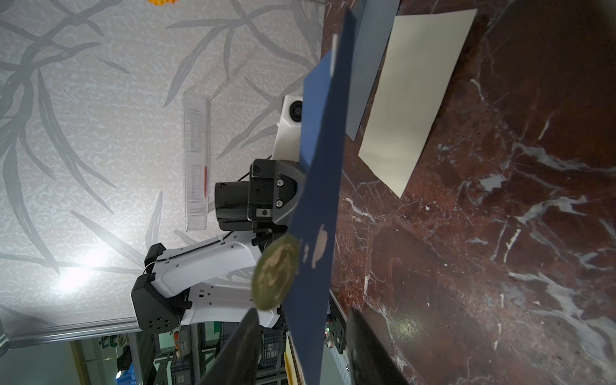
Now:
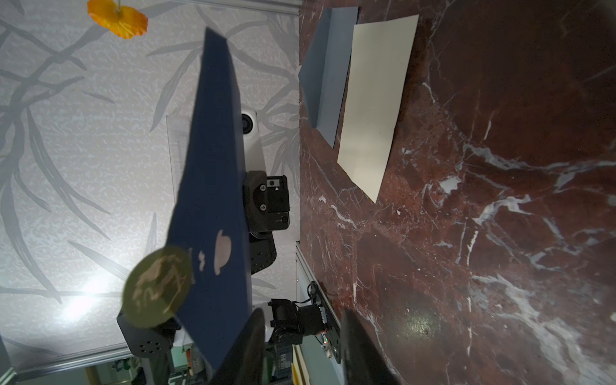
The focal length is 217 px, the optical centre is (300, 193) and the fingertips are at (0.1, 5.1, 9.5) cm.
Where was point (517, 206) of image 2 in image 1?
[570, 206]
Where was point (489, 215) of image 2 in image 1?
[535, 214]
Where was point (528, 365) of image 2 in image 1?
[564, 360]
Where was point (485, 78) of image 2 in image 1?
[548, 77]
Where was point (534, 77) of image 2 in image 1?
[609, 78]
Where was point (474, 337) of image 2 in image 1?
[504, 332]
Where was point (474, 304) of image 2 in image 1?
[507, 300]
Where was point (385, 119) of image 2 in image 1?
[422, 114]
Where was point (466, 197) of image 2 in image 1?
[510, 196]
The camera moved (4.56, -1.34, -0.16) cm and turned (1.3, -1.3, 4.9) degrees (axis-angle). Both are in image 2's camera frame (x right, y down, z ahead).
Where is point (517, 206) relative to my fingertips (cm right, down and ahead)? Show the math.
Same point in image 1: (570, 206)
Lens distortion: small
Without the rotation = (570, 206) rotated by (-1.3, 1.3, -4.9) degrees = (583, 187)
Shift in x = 583 − 517 = 66 px
Pixels from centre = 583 − 300 = 283 px
Depth = (focal length × move right − pixels from centre × move ahead) / shift = (217 × 4.56 − 283 × (-0.16)) / 66 = (989.52 − (-45.28)) / 66 = 1034.8 / 66 = 15.7 cm
Right of the camera ≈ 15.8 cm
Down from the camera ≈ 0.8 cm
Offset = (right, down, depth) − fingertips = (15.8, 0.8, 15.7) − (0.1, 5.1, 9.5) = (15.7, -4.3, 6.2) cm
Between the fingers? no
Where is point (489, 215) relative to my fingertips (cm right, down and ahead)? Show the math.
Same point in image 1: (535, 214)
Lens distortion: small
Without the rotation = (535, 214) rotated by (-1.3, 1.3, -4.9) degrees = (548, 199)
Shift in x = 548 − 489 = 59 px
Pixels from centre = 548 − 300 = 248 px
Depth = (focal length × move right − pixels from centre × move ahead) / shift = (217 × 4.56 − 248 × (-0.16)) / 59 = (989.52 − (-39.68)) / 59 = 1029.2 / 59 = 17.4 cm
Right of the camera ≈ 15.2 cm
Down from the camera ≈ 1.6 cm
Offset = (right, down, depth) − fingertips = (15.2, 1.6, 17.4) − (0.1, 5.1, 9.5) = (15.1, -3.5, 7.9) cm
Between the fingers? no
